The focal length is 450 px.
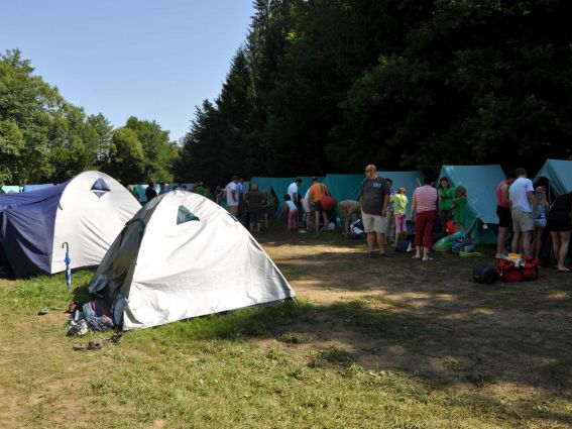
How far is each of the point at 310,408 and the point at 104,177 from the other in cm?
811

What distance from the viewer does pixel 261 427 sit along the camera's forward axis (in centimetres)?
328

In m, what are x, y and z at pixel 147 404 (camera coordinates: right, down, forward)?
(-1.12, 1.54, 3.68)

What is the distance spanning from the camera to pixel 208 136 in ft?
142

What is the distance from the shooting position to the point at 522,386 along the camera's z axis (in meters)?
3.81

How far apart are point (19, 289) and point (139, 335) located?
379 centimetres

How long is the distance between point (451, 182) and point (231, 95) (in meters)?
31.3

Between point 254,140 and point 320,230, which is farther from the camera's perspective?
point 254,140

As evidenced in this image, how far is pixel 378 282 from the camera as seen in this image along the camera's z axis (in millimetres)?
7902

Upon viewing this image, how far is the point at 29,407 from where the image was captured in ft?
12.2

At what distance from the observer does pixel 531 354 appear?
448 centimetres

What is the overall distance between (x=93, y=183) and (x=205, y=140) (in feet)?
114

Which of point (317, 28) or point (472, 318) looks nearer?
point (472, 318)

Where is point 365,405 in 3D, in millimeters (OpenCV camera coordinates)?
(627, 1498, 3535)

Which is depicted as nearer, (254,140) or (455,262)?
(455,262)

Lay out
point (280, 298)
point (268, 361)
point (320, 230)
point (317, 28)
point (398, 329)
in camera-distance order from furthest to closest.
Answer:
point (317, 28) > point (320, 230) > point (280, 298) > point (398, 329) > point (268, 361)

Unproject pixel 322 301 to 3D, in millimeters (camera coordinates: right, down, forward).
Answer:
(542, 1291, 6702)

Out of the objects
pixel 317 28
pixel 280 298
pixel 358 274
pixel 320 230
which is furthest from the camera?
pixel 317 28

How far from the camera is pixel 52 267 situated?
862 cm

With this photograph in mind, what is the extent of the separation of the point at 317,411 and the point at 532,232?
25.4ft

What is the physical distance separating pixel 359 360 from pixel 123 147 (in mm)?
66943

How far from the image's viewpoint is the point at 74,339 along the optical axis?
5.29 m

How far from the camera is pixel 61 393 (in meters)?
3.94
